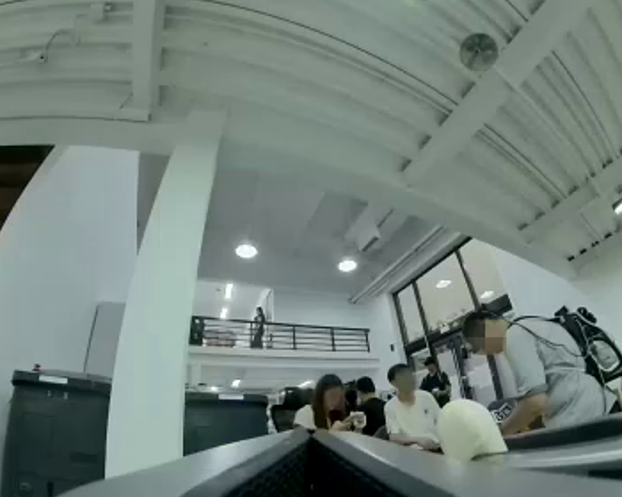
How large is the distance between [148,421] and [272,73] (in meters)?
1.652

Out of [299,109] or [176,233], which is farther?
[299,109]

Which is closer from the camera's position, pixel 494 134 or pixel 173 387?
pixel 173 387

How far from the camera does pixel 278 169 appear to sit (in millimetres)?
1612

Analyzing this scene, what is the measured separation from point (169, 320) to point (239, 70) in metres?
1.316

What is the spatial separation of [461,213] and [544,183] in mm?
922

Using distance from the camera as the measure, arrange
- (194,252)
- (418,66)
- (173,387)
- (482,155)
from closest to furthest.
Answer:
1. (173,387)
2. (194,252)
3. (418,66)
4. (482,155)

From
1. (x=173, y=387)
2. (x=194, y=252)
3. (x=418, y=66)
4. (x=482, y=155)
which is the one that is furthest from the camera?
(x=482, y=155)

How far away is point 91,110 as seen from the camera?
1.148 m

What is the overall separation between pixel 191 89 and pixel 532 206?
2925 mm

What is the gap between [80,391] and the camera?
756mm

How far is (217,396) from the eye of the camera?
106.9 centimetres

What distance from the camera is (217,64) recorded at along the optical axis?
50.61 inches

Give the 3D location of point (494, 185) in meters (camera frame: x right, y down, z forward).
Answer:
(1.530, -0.580, 2.038)

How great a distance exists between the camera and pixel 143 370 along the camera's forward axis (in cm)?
63.4

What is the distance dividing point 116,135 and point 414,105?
169.7 centimetres

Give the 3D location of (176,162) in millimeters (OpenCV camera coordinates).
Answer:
(-591, -402, 1133)

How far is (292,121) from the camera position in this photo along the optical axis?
5.406 ft

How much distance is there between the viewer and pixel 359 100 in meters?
1.498

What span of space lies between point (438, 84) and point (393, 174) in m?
0.635

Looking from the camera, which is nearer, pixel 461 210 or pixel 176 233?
pixel 176 233

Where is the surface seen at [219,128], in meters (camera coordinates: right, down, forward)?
(-0.480, -0.654, 1.381)

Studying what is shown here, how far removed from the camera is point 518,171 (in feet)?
6.257
